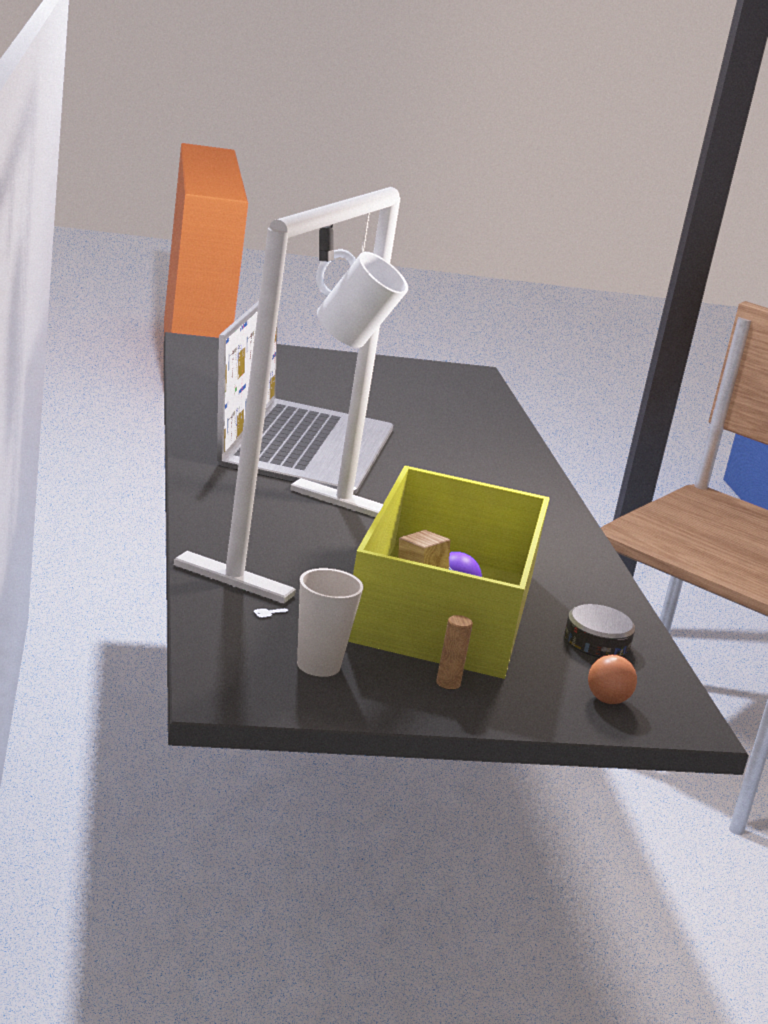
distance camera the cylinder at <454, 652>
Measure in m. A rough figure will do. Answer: 1.7m
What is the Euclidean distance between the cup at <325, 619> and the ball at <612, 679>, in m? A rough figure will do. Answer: 0.3m
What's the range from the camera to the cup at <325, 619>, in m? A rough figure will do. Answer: 1.6m
